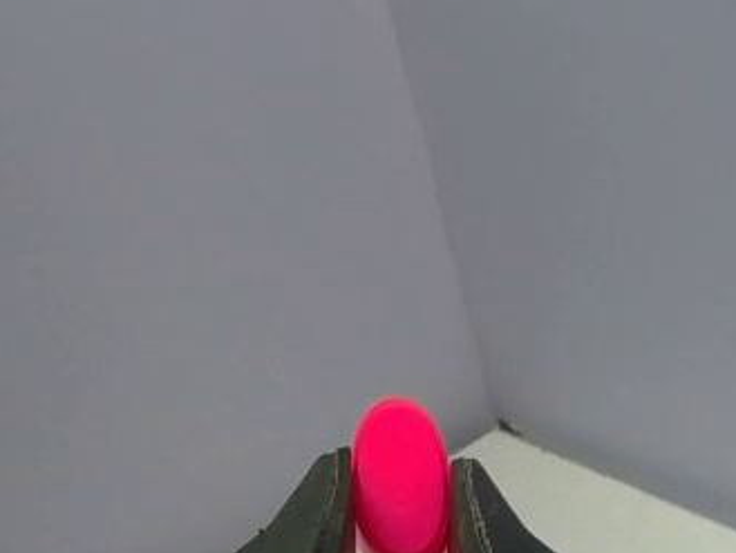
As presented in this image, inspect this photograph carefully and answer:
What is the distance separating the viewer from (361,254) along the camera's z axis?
0.97 meters

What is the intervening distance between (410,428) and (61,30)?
0.76 metres

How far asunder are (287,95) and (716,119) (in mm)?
442

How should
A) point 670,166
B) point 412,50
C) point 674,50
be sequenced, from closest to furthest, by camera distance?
point 674,50 → point 670,166 → point 412,50

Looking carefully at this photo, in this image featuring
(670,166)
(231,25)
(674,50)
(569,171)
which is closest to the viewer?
(674,50)

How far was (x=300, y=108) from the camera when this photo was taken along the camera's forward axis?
0.92m

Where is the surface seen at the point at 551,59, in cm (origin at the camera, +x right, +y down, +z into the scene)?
(15.6, -18.4, 75.4)

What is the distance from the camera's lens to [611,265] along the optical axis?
786 mm

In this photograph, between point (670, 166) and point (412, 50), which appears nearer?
point (670, 166)

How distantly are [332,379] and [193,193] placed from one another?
254mm

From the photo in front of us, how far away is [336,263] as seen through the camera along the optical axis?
96.1 centimetres

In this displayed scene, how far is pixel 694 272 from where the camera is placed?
700 mm

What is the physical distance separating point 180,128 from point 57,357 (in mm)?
244

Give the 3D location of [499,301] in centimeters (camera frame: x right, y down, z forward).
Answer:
(14.7, 2.8, 97.3)

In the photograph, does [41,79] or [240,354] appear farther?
[240,354]

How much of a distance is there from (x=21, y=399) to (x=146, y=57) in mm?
336

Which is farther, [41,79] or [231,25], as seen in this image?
[231,25]

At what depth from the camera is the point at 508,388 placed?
1.03 meters

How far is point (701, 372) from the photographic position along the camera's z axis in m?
0.73

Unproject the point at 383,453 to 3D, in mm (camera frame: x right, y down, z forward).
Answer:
(2, 27, 132)

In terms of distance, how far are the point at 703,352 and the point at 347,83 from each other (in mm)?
457

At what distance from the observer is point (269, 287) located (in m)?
0.93

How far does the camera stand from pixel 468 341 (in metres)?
1.06
